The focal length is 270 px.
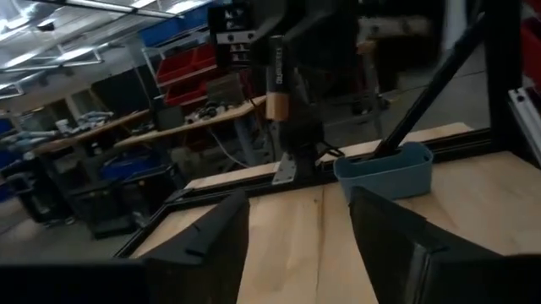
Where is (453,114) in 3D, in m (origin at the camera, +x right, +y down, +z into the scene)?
(1.750, -0.386, 2.617)

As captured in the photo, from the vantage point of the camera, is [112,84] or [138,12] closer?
[138,12]

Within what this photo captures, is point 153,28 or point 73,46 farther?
point 73,46

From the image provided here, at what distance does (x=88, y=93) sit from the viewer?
4.123 meters

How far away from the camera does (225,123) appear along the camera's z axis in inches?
112.88

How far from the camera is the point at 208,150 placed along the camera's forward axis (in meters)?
3.801

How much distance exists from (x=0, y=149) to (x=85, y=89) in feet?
4.448

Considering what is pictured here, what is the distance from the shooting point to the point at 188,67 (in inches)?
138.51

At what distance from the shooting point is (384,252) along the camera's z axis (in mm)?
79

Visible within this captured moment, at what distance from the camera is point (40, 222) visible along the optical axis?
342.7 cm

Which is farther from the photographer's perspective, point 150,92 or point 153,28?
point 150,92

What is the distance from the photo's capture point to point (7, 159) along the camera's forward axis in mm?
3358

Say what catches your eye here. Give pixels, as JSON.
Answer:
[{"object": "held battery", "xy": [276, 88]}]

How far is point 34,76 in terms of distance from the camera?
4.302 metres

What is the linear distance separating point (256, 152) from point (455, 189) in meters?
2.688

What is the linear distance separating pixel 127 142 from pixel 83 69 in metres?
2.031

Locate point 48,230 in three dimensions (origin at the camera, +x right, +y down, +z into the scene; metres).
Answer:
(-2.739, 0.939, 3.311)

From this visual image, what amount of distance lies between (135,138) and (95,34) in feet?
6.895
